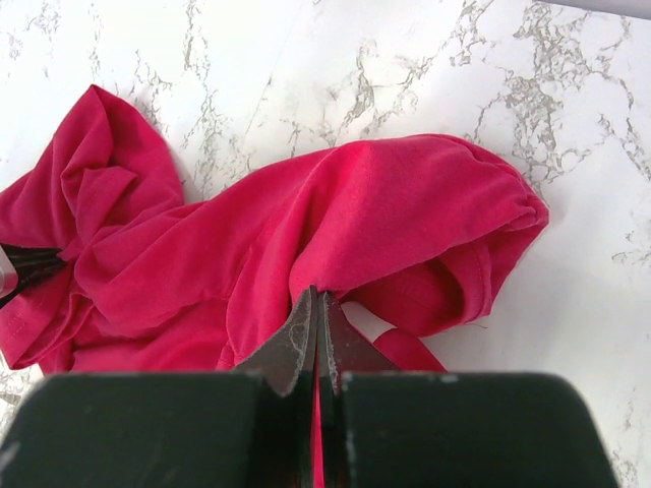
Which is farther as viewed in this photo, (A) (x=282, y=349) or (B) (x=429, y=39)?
(B) (x=429, y=39)

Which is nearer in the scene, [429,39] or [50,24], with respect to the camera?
[429,39]

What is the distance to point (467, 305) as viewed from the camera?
193mm

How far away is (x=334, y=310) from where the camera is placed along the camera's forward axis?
12.2cm

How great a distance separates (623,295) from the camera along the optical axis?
0.201 m

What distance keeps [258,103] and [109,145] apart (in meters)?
0.114

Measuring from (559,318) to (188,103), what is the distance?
286 mm

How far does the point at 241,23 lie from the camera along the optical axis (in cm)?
29.4

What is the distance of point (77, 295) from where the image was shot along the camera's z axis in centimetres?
27.3

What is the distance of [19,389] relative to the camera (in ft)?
1.056

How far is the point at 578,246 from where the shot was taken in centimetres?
20.9

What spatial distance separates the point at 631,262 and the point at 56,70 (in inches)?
17.91

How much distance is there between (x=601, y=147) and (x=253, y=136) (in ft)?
0.693

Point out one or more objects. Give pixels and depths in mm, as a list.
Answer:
- red cloth (336, 234): 152 mm

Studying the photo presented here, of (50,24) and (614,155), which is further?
(50,24)

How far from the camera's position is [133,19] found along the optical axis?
0.329 metres

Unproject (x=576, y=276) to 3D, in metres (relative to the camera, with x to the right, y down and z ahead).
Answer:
(0.133, 0.016, 0.208)

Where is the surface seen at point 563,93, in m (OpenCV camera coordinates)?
(0.134, -0.085, 0.220)
